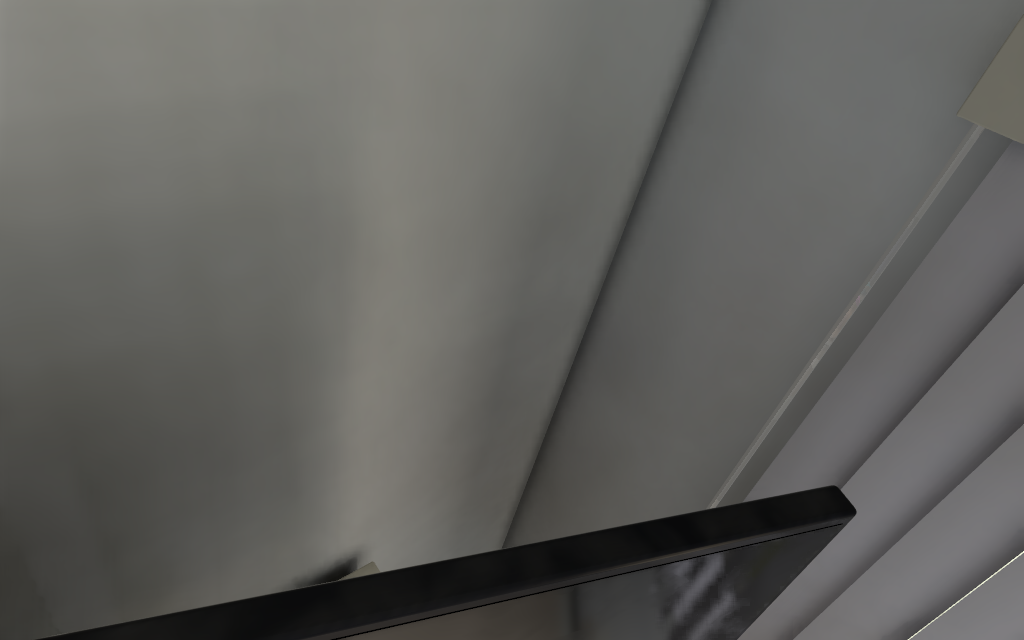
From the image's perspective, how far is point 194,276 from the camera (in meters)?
0.58

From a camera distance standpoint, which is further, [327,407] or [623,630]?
[327,407]

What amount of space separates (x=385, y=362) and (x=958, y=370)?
0.65 meters

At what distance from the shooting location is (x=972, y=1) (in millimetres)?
617

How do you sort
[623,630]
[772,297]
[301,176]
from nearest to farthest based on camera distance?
1. [623,630]
2. [301,176]
3. [772,297]

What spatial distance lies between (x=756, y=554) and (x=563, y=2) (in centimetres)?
55.6

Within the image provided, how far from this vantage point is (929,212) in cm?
69.1

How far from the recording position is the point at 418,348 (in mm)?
865

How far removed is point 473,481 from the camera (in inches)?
48.99

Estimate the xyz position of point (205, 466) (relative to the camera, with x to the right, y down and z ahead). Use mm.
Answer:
(-359, 172, 739)

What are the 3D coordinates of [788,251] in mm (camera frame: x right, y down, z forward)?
(361, -89, 824)

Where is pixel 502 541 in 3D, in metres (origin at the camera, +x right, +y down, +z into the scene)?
(-0.024, 0.551, 1.571)

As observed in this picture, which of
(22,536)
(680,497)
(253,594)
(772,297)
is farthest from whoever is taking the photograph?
(680,497)

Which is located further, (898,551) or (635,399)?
(635,399)

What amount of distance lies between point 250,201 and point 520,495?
1.05 meters

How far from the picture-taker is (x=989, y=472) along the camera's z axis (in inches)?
25.03

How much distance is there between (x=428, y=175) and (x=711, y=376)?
54.5cm

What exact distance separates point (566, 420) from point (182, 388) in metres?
0.77

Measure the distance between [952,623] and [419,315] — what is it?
712mm

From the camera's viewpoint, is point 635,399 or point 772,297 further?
point 635,399

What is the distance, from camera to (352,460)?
36.53 inches

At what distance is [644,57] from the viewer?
2.613ft

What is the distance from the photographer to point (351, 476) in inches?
37.49
